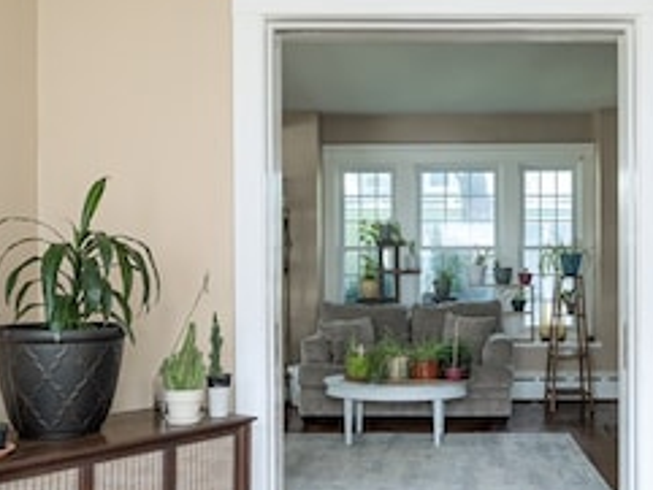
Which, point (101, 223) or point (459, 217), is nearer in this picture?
point (101, 223)

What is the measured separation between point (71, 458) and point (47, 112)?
5.45ft

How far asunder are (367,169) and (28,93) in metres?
5.36

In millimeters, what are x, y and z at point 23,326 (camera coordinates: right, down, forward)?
(-941, 262, 3049)

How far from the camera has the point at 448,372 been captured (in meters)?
7.03

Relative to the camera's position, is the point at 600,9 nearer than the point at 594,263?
Yes

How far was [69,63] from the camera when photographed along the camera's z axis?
3.94 metres

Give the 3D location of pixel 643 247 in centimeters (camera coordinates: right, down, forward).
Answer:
(128, 1, 357)

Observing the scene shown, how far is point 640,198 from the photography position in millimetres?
3581

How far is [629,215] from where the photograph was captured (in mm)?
3671

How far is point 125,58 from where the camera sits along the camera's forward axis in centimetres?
391

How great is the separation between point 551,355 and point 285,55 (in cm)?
339

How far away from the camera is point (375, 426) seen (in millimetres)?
7418

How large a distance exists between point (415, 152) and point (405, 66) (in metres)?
1.98

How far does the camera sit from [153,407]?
146 inches

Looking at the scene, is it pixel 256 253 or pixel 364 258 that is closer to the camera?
pixel 256 253

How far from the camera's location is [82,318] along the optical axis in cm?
310

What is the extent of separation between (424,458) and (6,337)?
3558 millimetres

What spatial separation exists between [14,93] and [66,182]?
39cm

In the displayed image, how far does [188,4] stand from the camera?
3871 mm

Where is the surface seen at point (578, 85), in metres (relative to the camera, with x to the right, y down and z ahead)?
(2.10, -1.32, 7.47)
